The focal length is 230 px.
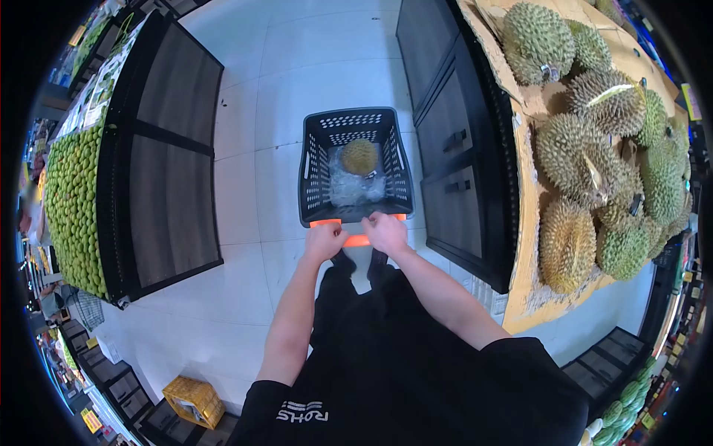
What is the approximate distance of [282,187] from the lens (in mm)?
1312

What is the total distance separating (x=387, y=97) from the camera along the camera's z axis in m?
1.221

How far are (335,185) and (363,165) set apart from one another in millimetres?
203

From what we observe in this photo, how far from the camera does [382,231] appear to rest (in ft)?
1.606

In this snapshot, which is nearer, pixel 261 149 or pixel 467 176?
pixel 467 176

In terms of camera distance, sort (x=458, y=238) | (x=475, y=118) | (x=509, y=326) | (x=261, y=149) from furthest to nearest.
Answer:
(x=261, y=149) > (x=458, y=238) > (x=475, y=118) > (x=509, y=326)

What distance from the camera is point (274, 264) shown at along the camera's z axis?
1.323 meters

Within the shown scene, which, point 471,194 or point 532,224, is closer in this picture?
point 532,224

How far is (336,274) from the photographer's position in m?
1.173

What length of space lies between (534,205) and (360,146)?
849 millimetres

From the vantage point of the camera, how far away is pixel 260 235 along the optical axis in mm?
1306

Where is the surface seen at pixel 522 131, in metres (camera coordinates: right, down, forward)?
(0.332, -0.206, 0.375)

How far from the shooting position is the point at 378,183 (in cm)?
117.4

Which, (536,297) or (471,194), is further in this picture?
(471,194)

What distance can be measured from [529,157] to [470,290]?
1.137 m

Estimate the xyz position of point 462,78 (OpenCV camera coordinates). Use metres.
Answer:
(0.304, -0.475, 0.567)

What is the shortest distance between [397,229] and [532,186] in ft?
1.053

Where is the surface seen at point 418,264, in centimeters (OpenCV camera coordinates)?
(9.7, 7.0, 41.8)

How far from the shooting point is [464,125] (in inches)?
26.02

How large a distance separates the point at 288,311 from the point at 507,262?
53.4 cm

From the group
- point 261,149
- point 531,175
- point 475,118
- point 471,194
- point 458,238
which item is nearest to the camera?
point 531,175

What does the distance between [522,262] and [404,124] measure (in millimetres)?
1102

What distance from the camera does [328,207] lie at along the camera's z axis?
1148 mm
